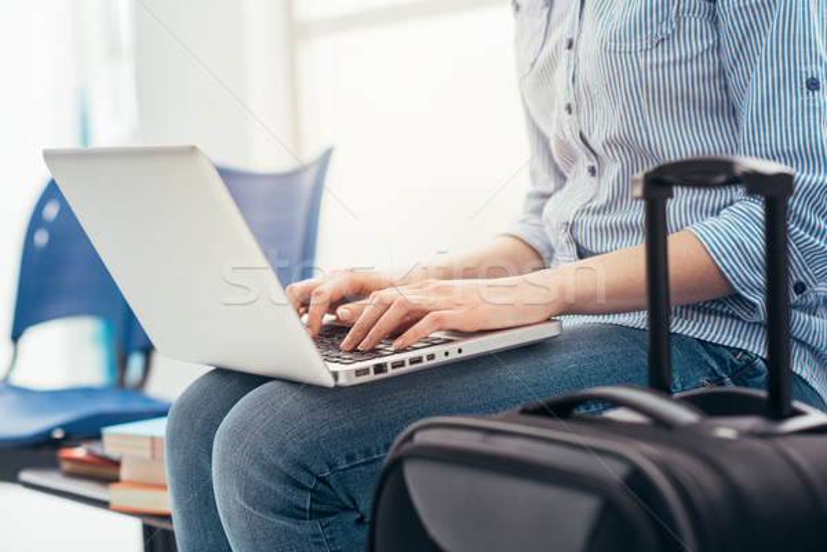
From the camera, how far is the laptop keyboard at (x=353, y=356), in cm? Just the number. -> 93.8
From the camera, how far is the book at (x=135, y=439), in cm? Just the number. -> 119.9
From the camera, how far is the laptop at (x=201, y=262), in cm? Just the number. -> 90.6
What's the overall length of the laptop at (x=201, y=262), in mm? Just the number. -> 405
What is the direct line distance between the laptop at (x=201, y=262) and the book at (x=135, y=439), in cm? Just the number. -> 35.8
